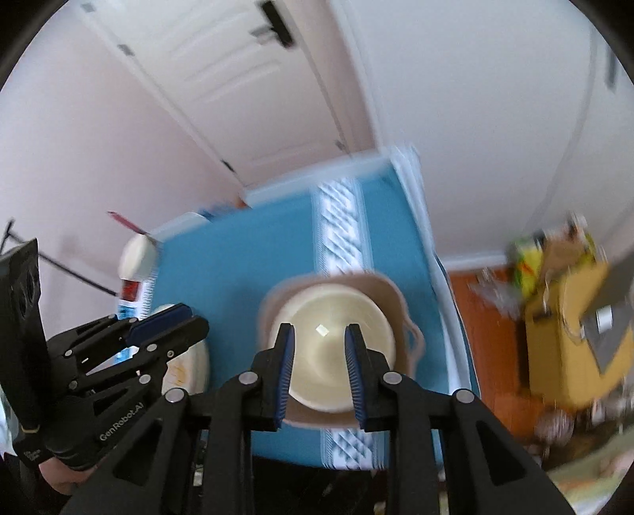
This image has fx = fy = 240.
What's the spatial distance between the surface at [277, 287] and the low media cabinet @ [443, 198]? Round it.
I can't spot any low media cabinet.
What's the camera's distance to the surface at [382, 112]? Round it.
Roughly 16 inches.
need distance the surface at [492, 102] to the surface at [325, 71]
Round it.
Roughly 37 inches.
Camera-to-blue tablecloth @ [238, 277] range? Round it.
Roughly 15 inches.
